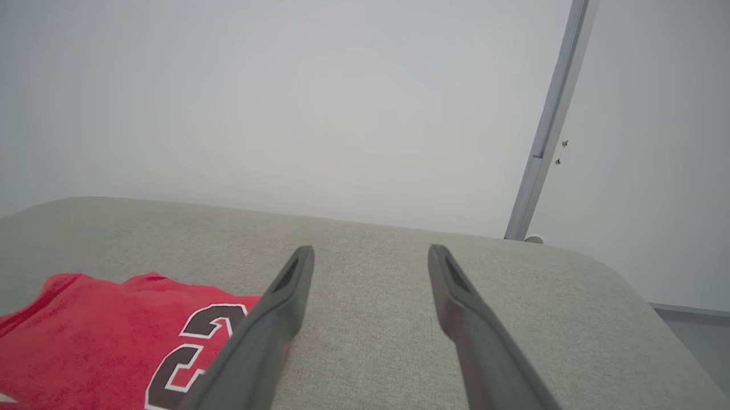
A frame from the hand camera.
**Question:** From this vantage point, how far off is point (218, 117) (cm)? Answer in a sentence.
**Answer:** The camera is 59.5 cm from point (218, 117).

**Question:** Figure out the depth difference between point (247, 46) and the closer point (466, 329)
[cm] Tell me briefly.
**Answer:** Roughly 45.4 cm.

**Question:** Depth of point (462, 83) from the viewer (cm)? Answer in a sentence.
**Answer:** Point (462, 83) sits about 51.8 cm away.

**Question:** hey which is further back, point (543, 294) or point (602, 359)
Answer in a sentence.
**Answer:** Point (543, 294) sits farther back.

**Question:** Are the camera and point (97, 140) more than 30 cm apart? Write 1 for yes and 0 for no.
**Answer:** 1

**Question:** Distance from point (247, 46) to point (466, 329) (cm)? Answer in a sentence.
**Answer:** That's roughly 61.4 cm.

